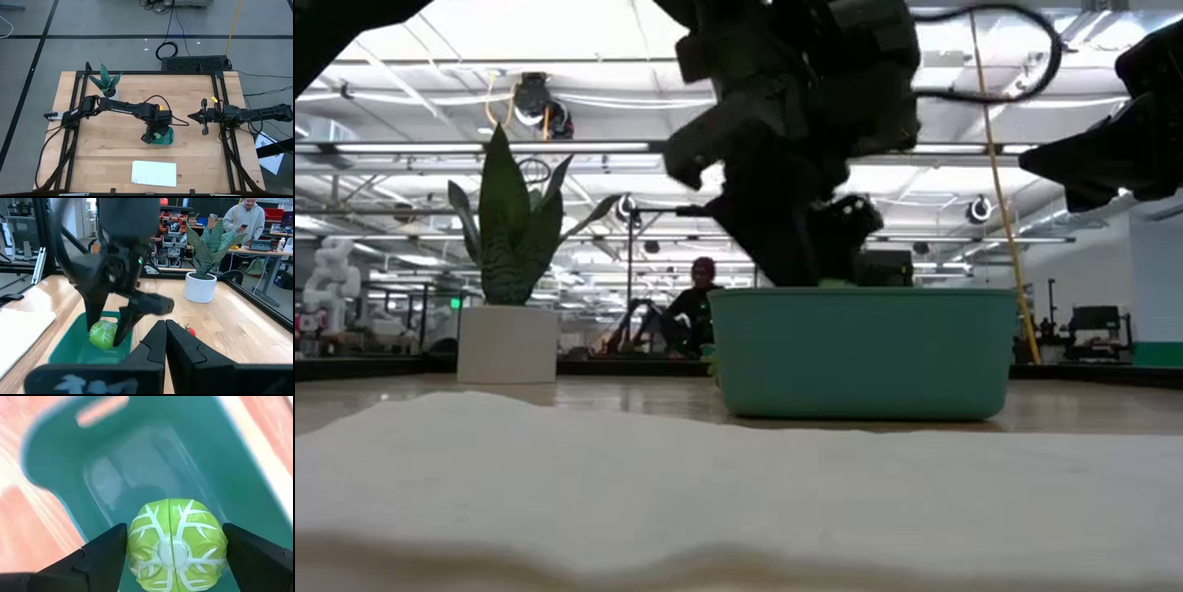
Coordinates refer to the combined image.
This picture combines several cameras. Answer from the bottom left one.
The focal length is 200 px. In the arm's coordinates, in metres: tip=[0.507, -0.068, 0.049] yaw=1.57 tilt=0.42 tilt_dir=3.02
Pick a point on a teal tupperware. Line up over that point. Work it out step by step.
Teal tupperware: at (163, 454)
Spot straight below the gripper: (177, 533)
Gap right in the picture ≈ -0.004 m
Gap up in the picture ≈ 0.055 m
Picture right, in the arm's axes = (cos(yaw), sin(yaw)) = (cos(1.57), sin(1.57)) = (0.001, 1.000)
Picture up, in the arm's axes = (-sin(yaw), cos(yaw)) = (-1.000, 0.001)
Move = gap right × picture right + gap up × picture up = -0.004 × (0.001, 1.000) + 0.055 × (-1.000, 0.001) = (-0.055, -0.004) m
New position = tip + move = (0.507, -0.068) + (-0.055, -0.004) = (0.452, -0.072) m
Distance to move = √((-0.055)² + (-0.004)²) = 0.055 m
Lined up before moving (within 0.02 m)? 0.055 ≥ 0.02, so no
